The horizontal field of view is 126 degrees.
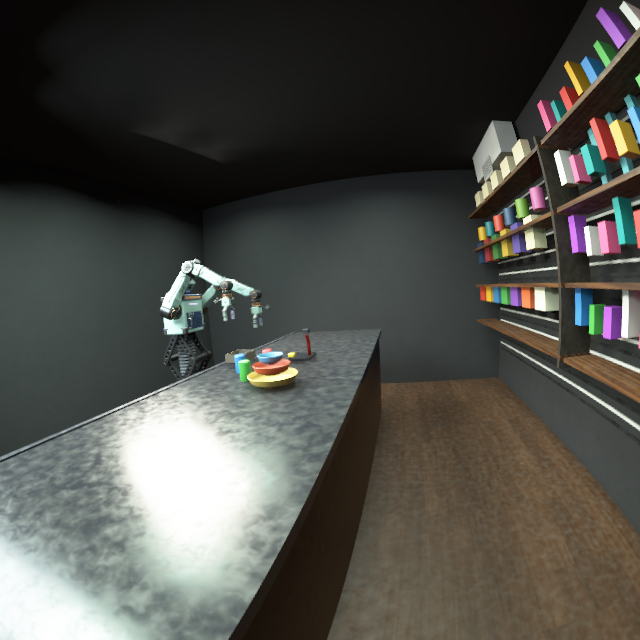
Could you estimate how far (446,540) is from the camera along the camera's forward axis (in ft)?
3.729

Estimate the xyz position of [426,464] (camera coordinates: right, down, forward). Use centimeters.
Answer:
(80.8, 109.6, 191.9)

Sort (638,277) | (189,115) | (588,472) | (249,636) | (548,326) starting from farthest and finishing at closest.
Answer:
(548,326) → (189,115) → (588,472) → (638,277) → (249,636)

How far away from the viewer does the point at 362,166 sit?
3386 millimetres

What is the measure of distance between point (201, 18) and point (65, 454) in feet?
6.914

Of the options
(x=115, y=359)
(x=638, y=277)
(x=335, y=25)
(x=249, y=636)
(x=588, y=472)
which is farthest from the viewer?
(x=115, y=359)

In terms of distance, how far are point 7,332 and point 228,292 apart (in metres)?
2.206

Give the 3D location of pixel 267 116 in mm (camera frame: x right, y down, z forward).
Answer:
(-462, -1791, 2099)

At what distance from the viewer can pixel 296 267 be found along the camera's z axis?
4.147 metres

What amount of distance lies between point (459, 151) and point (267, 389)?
133.68 inches

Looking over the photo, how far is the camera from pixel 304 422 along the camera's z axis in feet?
2.948

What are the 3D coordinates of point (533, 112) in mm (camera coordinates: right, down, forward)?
(1842, -1790, 1565)

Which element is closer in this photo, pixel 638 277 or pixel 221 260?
pixel 638 277

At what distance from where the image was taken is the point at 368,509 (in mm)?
1520

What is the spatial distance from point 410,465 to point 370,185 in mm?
3482

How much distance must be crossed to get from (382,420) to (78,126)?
3.980 m

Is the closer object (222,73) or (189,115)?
(222,73)

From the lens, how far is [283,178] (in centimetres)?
362.5

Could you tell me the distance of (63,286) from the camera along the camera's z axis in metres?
2.127

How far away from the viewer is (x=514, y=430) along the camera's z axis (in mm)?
2098

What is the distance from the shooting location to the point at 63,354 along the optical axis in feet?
6.896

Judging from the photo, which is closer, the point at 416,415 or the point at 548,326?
the point at 548,326

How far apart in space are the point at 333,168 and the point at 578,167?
9.685 ft
